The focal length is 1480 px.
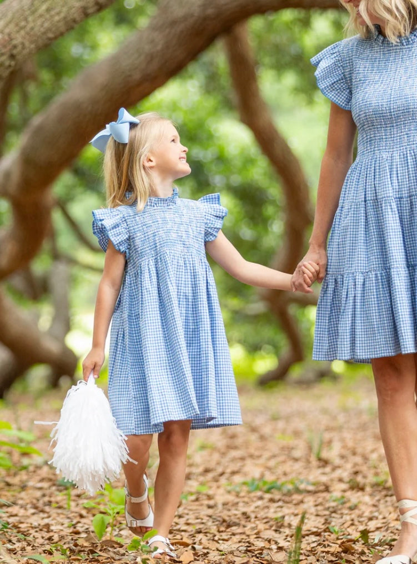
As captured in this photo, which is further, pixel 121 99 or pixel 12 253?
pixel 12 253

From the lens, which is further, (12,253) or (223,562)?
(12,253)

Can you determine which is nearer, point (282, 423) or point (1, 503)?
point (1, 503)

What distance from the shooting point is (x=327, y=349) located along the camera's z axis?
4875 mm

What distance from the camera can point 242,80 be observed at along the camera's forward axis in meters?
14.3

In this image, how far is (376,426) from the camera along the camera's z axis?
1215cm

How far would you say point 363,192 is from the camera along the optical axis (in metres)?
4.72

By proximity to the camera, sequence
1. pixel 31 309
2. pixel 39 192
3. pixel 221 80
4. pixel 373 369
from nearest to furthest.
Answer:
pixel 373 369, pixel 39 192, pixel 221 80, pixel 31 309

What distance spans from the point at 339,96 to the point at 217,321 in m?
0.88

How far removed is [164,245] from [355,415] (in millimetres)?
9090

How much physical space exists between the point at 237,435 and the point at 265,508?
495cm

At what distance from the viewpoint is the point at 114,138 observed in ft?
17.5

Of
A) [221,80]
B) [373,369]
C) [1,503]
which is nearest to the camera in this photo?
[373,369]

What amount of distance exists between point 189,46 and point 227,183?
897 centimetres

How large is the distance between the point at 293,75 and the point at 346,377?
541 centimetres

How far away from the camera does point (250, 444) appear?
11047mm

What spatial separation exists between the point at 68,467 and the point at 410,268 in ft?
4.04

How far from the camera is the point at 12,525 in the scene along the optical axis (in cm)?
587

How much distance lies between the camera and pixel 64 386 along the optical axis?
67.5 feet

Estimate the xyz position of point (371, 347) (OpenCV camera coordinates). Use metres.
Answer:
(0.50, 0.20, 4.56)

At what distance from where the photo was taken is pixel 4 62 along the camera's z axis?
697 cm

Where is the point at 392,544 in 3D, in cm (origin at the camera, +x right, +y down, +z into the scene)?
(66, 94, 530)

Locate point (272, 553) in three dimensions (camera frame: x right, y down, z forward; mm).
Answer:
(220, 927, 5070)
